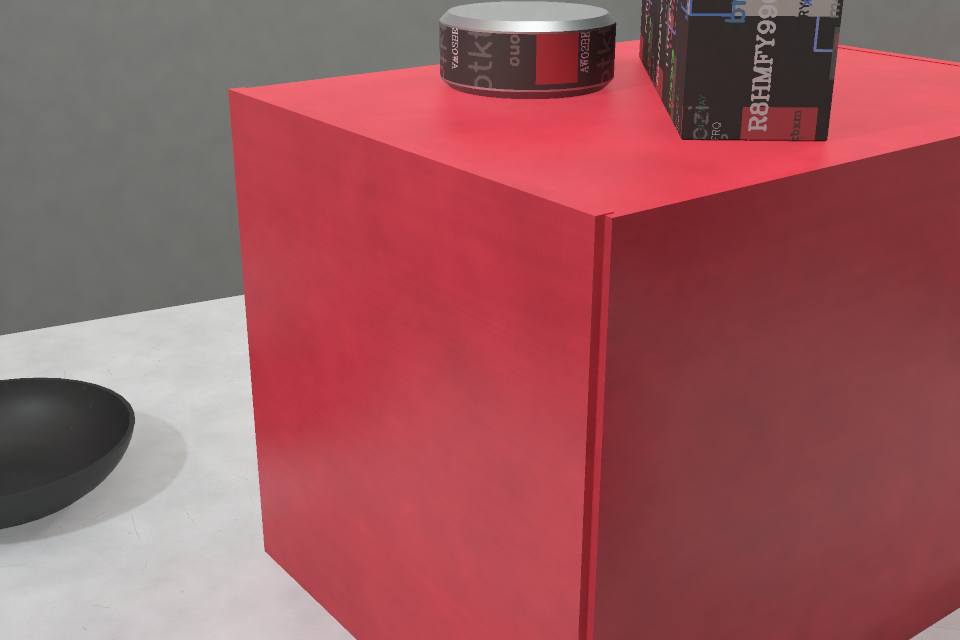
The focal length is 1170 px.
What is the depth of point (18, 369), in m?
0.88
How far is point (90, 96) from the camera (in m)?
2.98
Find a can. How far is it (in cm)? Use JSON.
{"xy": [527, 49], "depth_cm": 52.6}
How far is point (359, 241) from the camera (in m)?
0.49
